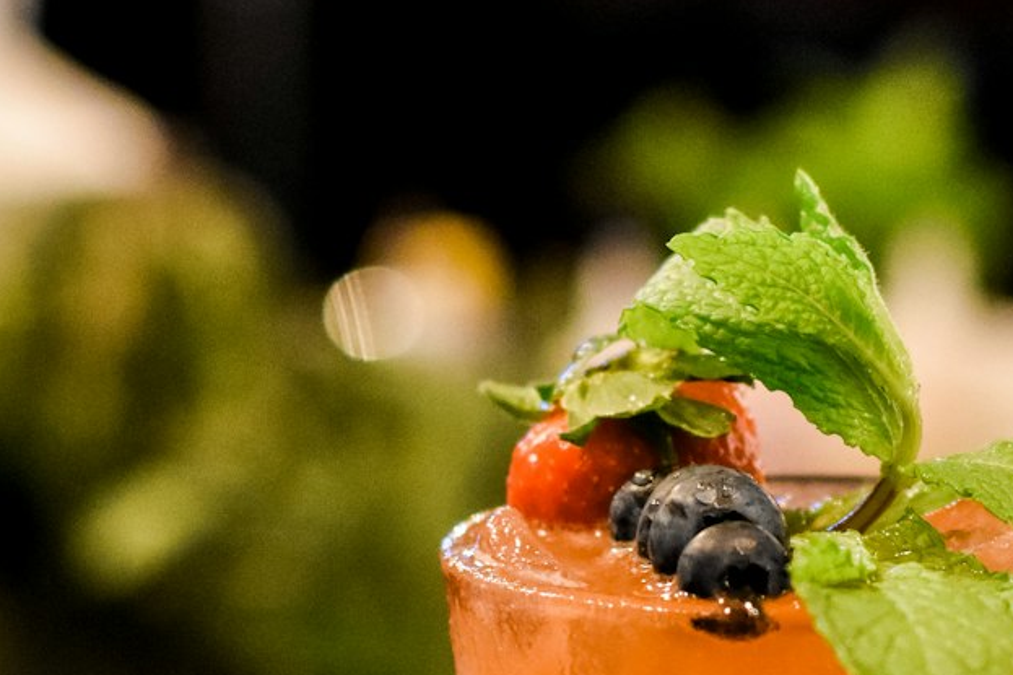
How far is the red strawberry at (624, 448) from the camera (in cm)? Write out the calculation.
Edges: (505, 484), (757, 437)
Actual span ≈ 3.4 cm
Span in pixels = sqrt((757 - 505)^2 + (484 - 437)^2) = 256 px
Focal length ≈ 5500 px
Depth = focal length * actual span / span in pixels = 5500 * 3.4 / 256 = 73.0 cm
